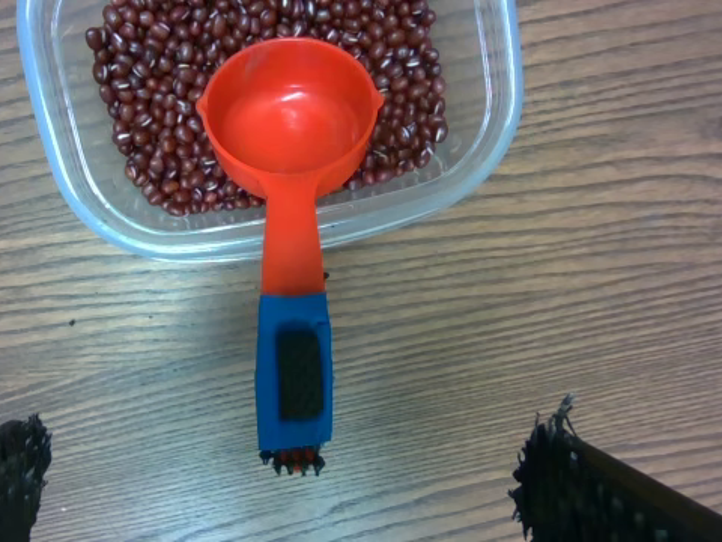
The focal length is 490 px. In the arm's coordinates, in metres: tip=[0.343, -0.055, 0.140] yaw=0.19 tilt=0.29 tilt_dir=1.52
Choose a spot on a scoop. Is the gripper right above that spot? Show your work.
Scoop: pixel (291, 100)
Where the gripper would land: (277, 361)
Offset right in the image ≈ 0.008 m
Offset up in the image ≈ 0.088 m
Image right, in the arm's axes = (cos(yaw), sin(yaw)) = (cos(0.19), sin(0.19)) = (0.982, 0.189)
Image up, in the arm's axes = (-sin(yaw), cos(yaw)) = (-0.189, 0.982)
Move = offset right × image right + offset up × image up = 0.008 × (0.982, 0.189) + 0.088 × (-0.189, 0.982) = (-0.009, 0.088) m
New position = tip + move = (0.343, -0.055) + (-0.009, 0.088) = (0.334, 0.033) m
Distance to move = √((-0.009)² + 0.088²) = 0.088 m
Lined up (within 0.02 m)? 0.088 ≥ 0.02, so no
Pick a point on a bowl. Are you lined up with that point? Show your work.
Bowl: pixel (476, 36)
Where the gripper would land: (277, 361)
Offset right in the image ≈ 0.071 m
Offset up in the image ≈ 0.104 m
Image right, in the arm's axes = (cos(yaw), sin(yaw)) = (cos(0.19), sin(0.19)) = (0.982, 0.189)
Image up, in the arm's axes = (-sin(yaw), cos(yaw)) = (-0.189, 0.982)
Move = offset right × image right + offset up × image up = 0.071 × (0.982, 0.189) + 0.104 × (-0.189, 0.982) = (0.050, 0.116) m
New position = tip + move = (0.343, -0.055) + (0.050, 0.116) = (0.393, 0.061) m
Distance to move = √(0.050² + 0.116²) = 0.126 m
Lined up (within 0.02 m)? 0.126 ≥ 0.02, so no
